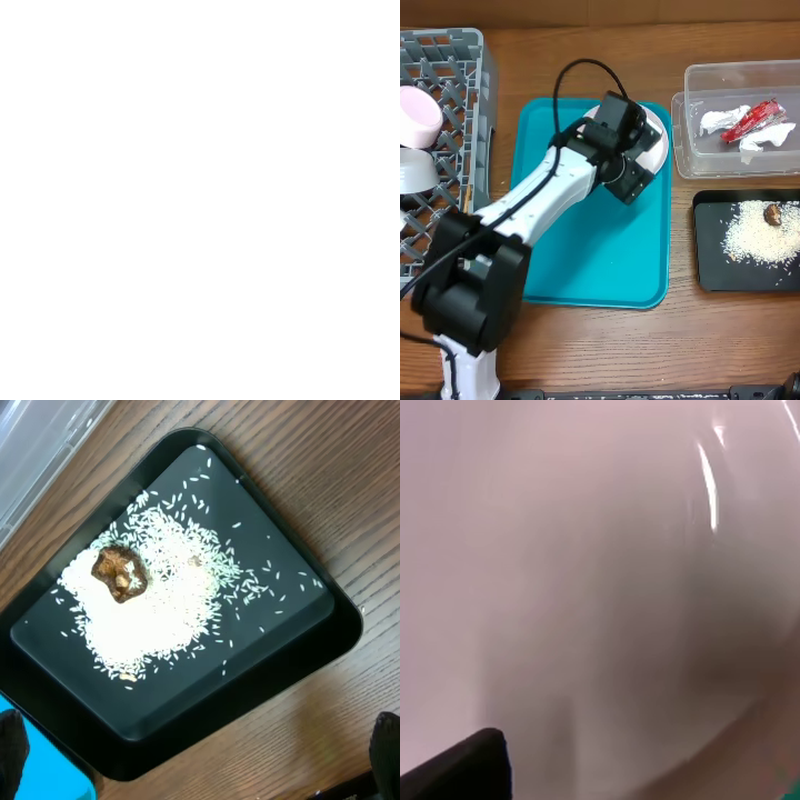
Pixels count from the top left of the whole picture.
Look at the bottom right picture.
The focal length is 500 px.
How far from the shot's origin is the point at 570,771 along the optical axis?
0.155 meters

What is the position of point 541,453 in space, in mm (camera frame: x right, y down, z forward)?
(-16, -43, 152)

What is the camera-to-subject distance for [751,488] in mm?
134

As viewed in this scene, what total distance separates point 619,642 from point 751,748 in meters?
0.048

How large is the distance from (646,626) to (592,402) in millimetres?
67

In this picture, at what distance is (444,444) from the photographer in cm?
16.0

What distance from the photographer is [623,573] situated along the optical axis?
0.483ft

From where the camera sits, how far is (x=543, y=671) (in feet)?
0.510

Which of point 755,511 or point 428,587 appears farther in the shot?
point 428,587

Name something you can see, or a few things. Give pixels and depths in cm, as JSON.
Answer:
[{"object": "white plate", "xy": [528, 534], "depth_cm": 15.5}]

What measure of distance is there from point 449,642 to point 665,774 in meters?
0.076

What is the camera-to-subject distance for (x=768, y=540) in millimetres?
134

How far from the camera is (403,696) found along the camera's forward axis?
0.167 metres

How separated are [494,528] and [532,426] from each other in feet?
0.105

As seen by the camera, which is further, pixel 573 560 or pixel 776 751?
pixel 573 560

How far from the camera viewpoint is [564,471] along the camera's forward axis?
5.92 inches

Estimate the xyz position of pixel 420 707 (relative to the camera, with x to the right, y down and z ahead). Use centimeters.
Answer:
(-5.2, 3.2, 16.5)
